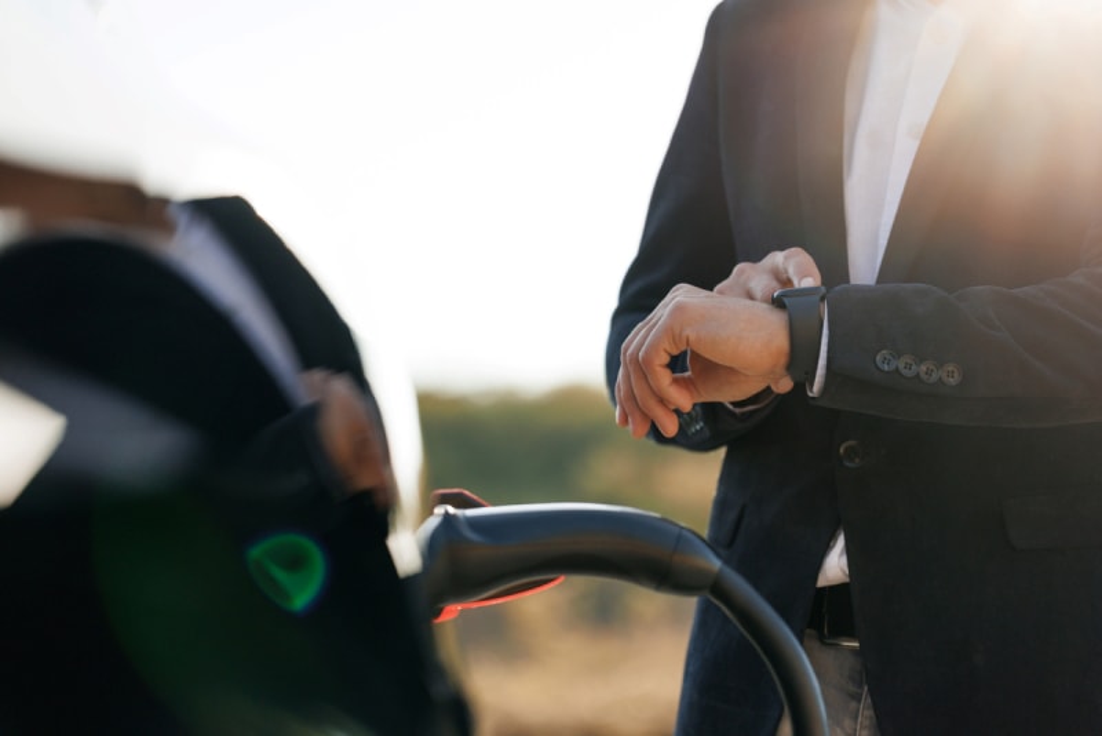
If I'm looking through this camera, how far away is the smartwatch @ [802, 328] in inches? 45.8 in
